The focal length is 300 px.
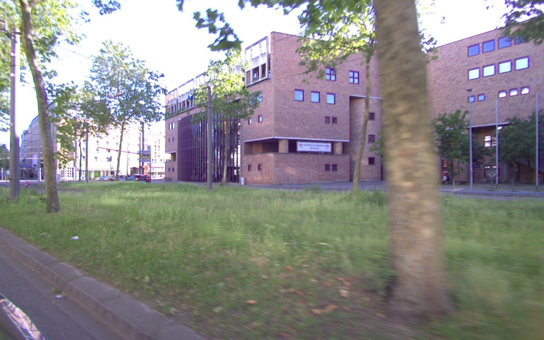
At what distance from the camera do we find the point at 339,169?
143 ft

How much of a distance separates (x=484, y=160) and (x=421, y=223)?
3901 centimetres

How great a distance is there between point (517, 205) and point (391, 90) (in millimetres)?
11070

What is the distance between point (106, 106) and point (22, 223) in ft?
91.8

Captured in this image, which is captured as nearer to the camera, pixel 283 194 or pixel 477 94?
pixel 283 194

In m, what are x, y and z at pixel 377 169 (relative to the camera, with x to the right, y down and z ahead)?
(15.96, -0.04, 46.42)

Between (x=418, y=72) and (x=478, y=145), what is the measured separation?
53.6m

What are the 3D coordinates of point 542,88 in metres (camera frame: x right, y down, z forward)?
(33.41, -9.85, 38.60)

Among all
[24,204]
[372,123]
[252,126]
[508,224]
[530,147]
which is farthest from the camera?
[372,123]

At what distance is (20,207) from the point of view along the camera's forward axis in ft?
35.0

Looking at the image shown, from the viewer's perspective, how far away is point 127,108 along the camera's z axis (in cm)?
2953

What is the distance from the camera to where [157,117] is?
33608 millimetres

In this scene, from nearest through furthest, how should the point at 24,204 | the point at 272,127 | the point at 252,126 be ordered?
the point at 24,204 → the point at 272,127 → the point at 252,126

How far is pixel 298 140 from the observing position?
42016mm

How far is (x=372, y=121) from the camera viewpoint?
151 feet

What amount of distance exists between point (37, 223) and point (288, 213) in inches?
264

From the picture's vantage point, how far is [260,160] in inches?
1641

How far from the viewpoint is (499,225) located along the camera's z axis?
7423 millimetres

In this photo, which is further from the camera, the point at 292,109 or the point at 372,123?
the point at 372,123

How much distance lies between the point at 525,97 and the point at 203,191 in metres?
43.1

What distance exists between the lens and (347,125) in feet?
145

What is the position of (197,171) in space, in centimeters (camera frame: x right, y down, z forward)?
(-1244, 18, 4998)
